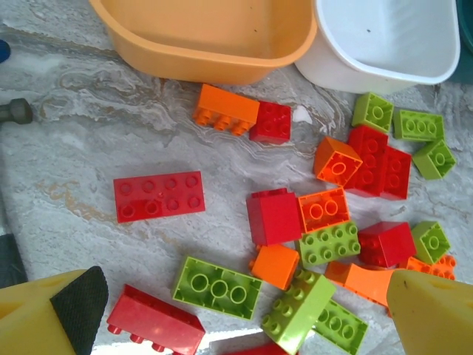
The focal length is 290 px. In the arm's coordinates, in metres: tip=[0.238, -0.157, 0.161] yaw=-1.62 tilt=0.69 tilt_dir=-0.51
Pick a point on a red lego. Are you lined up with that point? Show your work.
Red lego: at (143, 197)
Going straight down, the gripper lands at: (180, 250)
Error right in the picture ~ -0.030 m
Error up in the picture ~ 0.040 m
Picture right, in the arm's axes = (cos(yaw), sin(yaw)) = (cos(-1.62), sin(-1.62)) = (-0.049, -0.999)
Picture up, in the arm's axes = (-sin(yaw), cos(yaw)) = (0.999, -0.049)
Move = error right * picture right + error up * picture up = -0.030 * (-0.049, -0.999) + 0.040 * (0.999, -0.049) = (0.041, 0.028) m
New position = tip + move = (0.238, -0.157) + (0.041, 0.028) = (0.279, -0.129) m
Distance to move = sqrt(0.041**2 + 0.028**2) = 0.050 m
Lined up (within 0.02 m)? 0.050 >= 0.02, so no
